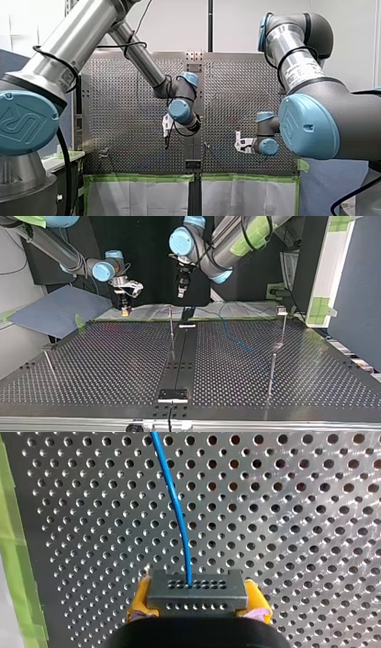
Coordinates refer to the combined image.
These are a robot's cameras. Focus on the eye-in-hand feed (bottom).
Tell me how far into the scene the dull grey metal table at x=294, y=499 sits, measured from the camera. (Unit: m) around 0.257 m
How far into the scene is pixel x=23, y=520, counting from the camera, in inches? around 12.5 in
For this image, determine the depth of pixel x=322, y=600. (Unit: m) around 0.295 m
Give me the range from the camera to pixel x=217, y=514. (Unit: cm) around 27.5 cm
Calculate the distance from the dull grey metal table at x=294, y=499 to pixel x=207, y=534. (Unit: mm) around 90 mm
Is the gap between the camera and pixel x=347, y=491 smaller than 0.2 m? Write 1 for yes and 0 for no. 0
